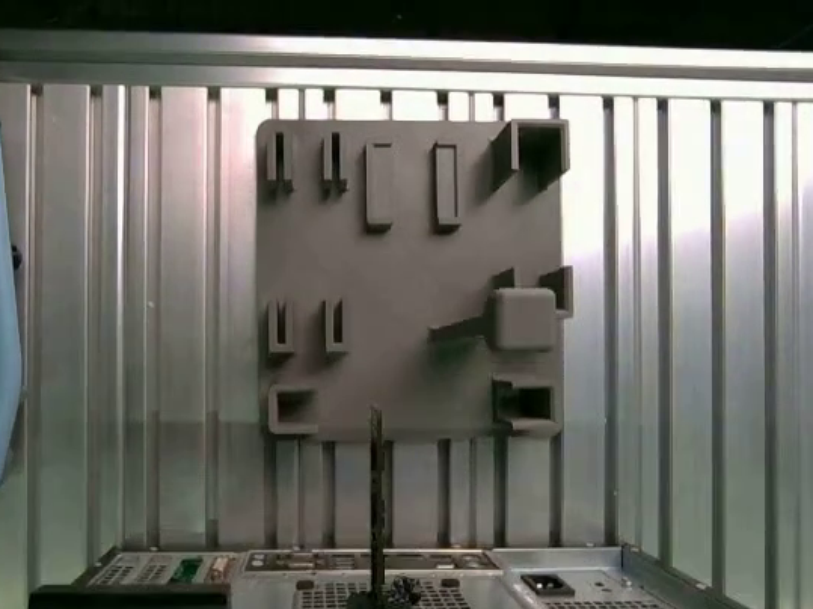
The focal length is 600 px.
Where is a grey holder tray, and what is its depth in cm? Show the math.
Position in the image: (414, 282)
Endpoints: (414, 122), (414, 437)
Apparent size = 437 - 122 = 315 px
True size ≈ 21.5 cm
Depth = focal length * true size / apparent size = 600 * 21.5 / 315 = 41.0 cm
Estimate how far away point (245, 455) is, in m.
0.41
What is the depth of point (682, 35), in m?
1.25
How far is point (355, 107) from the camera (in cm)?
41.1
